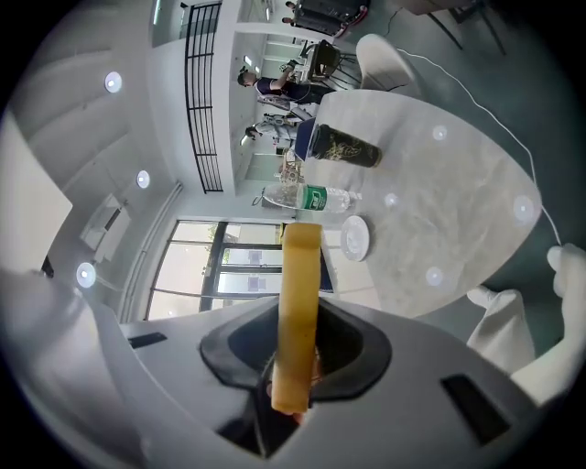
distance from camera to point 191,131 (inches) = 116.9
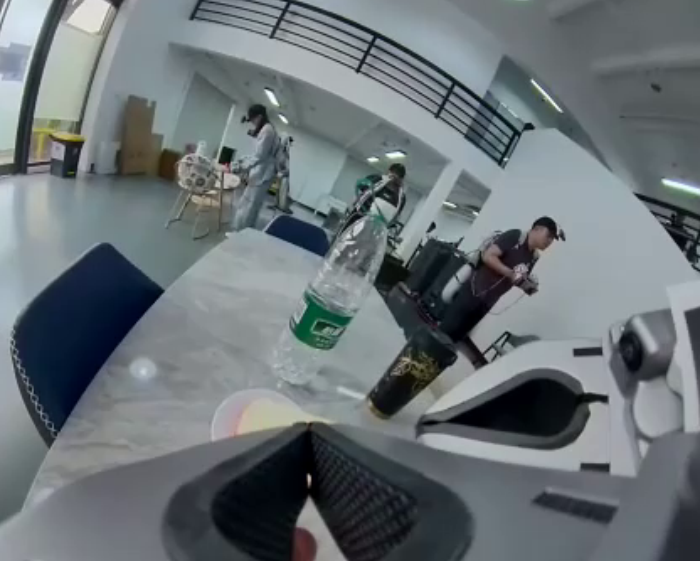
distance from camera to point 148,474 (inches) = 1.9
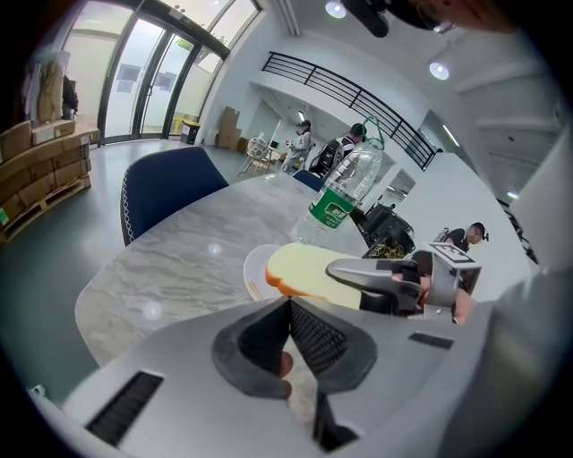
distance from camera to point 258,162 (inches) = 107.8
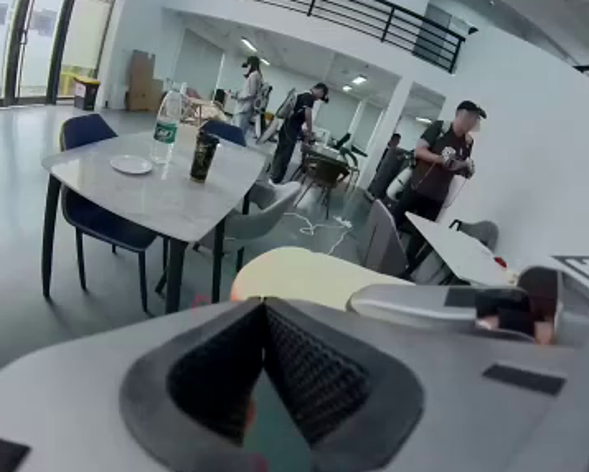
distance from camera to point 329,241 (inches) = 96.7
